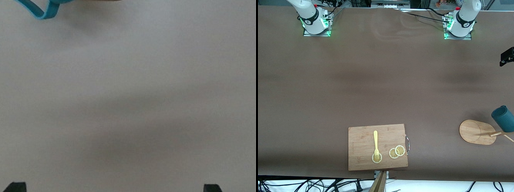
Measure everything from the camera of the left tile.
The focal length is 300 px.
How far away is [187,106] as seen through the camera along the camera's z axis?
0.575 meters

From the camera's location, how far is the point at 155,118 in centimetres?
58.1

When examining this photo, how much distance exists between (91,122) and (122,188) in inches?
5.91

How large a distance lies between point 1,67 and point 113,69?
211 millimetres

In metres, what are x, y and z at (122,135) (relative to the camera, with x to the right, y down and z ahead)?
(-0.011, 0.077, 0.590)

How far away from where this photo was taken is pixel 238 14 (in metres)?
0.536

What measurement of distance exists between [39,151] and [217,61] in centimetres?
38.5

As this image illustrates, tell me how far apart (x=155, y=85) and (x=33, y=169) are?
29.4cm

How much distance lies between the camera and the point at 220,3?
20.96 inches

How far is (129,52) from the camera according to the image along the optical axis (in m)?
0.554

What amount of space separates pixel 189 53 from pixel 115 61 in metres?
0.138

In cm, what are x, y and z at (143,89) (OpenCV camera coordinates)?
(3.0, -1.4, 56.9)

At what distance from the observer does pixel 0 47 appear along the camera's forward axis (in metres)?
0.556

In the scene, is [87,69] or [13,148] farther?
[13,148]

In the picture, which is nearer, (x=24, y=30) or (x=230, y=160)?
(x=24, y=30)

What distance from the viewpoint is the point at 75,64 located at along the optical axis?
0.561 m

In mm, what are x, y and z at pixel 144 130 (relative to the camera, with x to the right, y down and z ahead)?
(33, 67, 587)

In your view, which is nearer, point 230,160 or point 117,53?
point 117,53

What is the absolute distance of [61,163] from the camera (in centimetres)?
60.5

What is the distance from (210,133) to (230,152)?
0.056 m

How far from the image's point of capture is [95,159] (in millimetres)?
601
